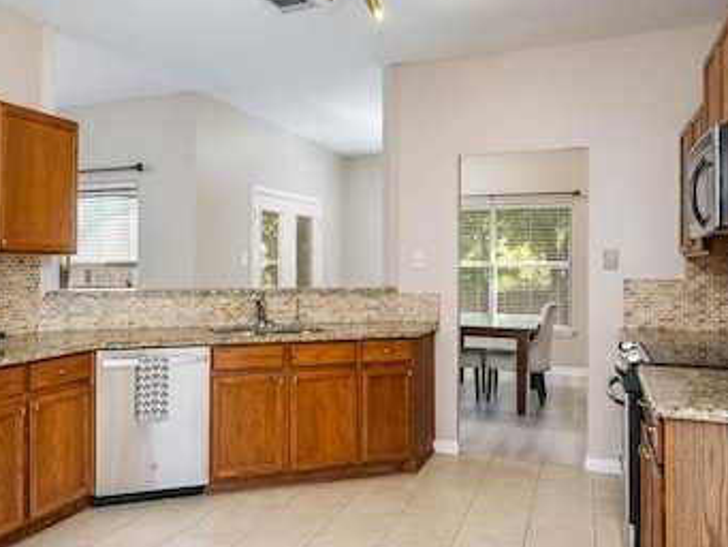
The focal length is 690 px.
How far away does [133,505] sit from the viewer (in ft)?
11.3

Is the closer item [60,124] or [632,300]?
[60,124]

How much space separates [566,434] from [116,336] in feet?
11.0

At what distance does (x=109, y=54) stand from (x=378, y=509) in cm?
322

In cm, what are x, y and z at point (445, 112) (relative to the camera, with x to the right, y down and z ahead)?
(51, -107, 461)

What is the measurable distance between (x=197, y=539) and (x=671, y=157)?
335 centimetres

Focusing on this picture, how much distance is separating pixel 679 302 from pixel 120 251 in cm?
403

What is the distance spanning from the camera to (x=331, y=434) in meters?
3.92

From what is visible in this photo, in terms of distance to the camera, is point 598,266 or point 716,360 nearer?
point 716,360

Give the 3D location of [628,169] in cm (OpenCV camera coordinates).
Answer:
(154, -62, 431)

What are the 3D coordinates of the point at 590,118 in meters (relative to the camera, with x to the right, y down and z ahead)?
(1.34, -0.94, 4.36)

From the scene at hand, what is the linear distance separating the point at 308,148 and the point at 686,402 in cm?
610

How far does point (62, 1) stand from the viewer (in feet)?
10.9

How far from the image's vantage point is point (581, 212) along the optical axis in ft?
25.5

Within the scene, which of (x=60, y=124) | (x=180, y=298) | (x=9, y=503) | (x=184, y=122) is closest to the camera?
(x=9, y=503)

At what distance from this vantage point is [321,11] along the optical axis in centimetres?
366

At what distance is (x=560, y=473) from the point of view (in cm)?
431

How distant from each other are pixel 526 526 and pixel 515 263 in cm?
486

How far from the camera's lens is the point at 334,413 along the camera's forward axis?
12.9 ft

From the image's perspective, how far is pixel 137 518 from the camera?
3271 mm

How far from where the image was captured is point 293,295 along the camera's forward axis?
450cm

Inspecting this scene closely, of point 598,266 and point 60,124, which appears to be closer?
point 60,124

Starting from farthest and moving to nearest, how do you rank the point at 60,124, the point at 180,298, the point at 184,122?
the point at 184,122 → the point at 180,298 → the point at 60,124
